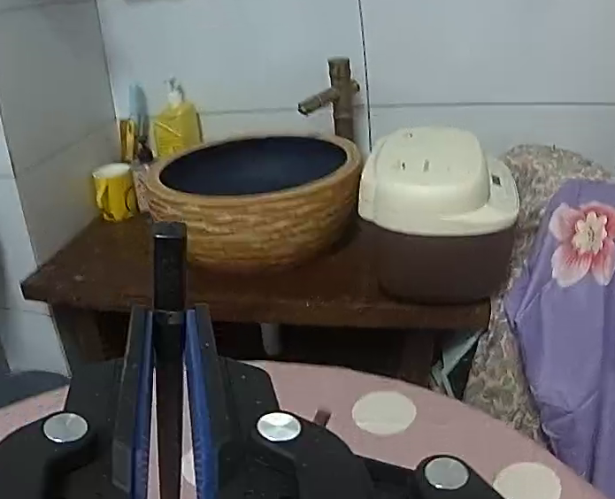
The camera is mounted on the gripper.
In this image, which is closer: point x=37, y=84 or point x=388, y=126?

Point x=37, y=84.

Please report the distance between the lens and point x=109, y=155.

117.4 centimeters.

How far are point x=37, y=84 and point x=109, y=155 from each other?

29.3 centimeters.

I'd like to know the distance between point x=226, y=20 and point x=495, y=155.

64.9 centimeters.

What's the range from the camera to point x=226, y=20?

107.3 centimeters.

